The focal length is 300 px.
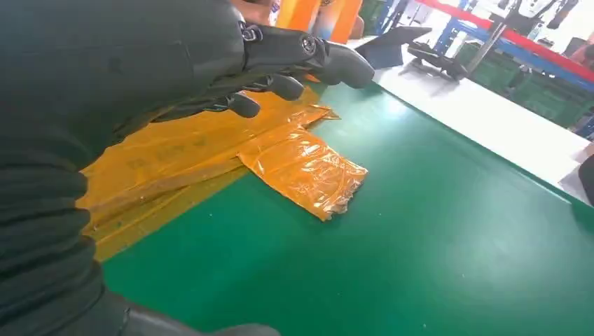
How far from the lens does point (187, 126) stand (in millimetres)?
361
